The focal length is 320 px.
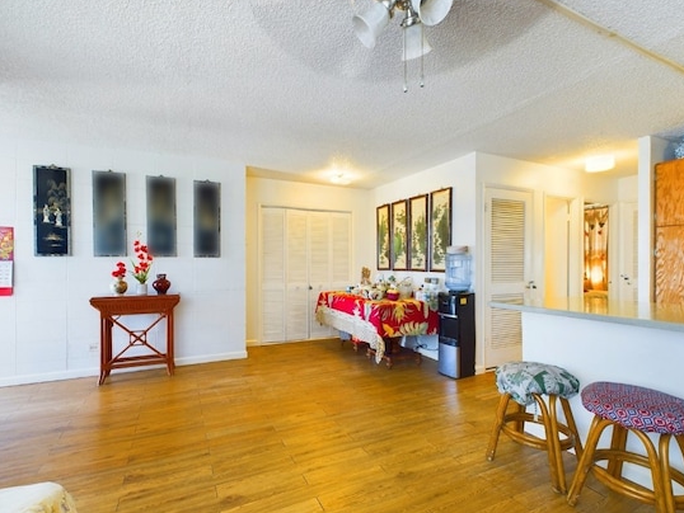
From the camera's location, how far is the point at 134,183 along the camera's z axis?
3.77 metres

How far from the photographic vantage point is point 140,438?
7.19ft

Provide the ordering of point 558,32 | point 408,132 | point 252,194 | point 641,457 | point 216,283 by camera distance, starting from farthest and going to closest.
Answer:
1. point 252,194
2. point 216,283
3. point 408,132
4. point 558,32
5. point 641,457

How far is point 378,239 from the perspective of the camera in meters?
5.66

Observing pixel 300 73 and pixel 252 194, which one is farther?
pixel 252 194

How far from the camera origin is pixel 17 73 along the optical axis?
7.16ft

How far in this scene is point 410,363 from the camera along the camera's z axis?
4121 mm

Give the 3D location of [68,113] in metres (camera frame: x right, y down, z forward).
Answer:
(-2.45, -1.27, 2.79)

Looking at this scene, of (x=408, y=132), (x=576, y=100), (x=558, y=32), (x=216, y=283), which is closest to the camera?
(x=558, y=32)

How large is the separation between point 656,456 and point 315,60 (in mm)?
2733

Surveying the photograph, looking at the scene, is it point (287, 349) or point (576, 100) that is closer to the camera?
point (576, 100)

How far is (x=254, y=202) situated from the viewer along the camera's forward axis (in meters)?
4.95

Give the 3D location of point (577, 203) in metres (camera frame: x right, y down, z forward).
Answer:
(3.32, -0.73, 4.83)

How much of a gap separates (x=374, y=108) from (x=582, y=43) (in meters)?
1.39

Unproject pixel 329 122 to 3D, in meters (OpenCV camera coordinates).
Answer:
(-0.13, -1.25, 3.09)

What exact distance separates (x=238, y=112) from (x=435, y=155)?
240 centimetres

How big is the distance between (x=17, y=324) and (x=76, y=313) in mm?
529

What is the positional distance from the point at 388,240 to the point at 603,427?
3951mm

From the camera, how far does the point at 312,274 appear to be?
5.34 meters

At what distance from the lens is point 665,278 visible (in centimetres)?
346

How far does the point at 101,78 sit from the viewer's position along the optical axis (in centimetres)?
226

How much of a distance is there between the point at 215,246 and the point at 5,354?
2415 millimetres

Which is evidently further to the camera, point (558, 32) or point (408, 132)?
point (408, 132)
